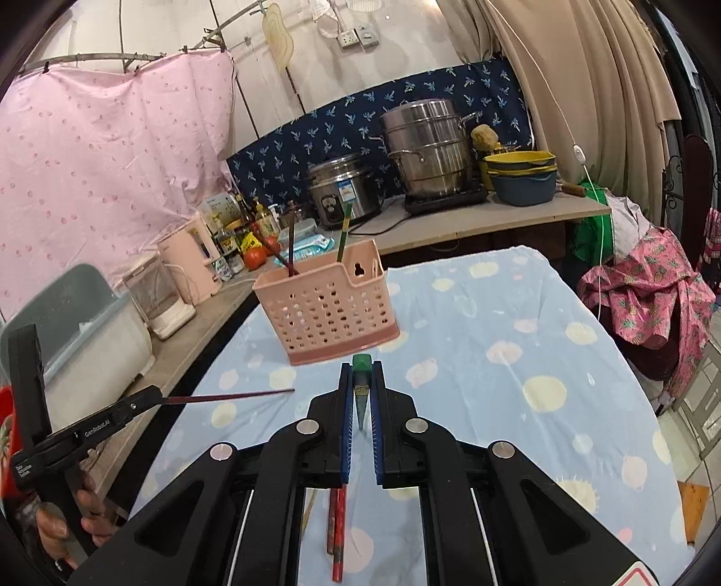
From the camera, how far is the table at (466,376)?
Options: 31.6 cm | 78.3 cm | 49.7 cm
31.6 cm
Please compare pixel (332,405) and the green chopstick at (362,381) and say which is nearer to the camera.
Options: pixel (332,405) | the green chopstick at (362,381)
pixel (332,405)
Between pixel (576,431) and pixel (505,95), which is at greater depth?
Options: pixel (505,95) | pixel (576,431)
pixel (505,95)
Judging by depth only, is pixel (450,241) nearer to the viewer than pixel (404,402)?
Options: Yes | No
No
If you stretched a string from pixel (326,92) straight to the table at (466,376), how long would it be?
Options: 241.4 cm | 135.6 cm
135.6 cm
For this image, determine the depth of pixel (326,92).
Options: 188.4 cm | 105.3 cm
105.3 cm
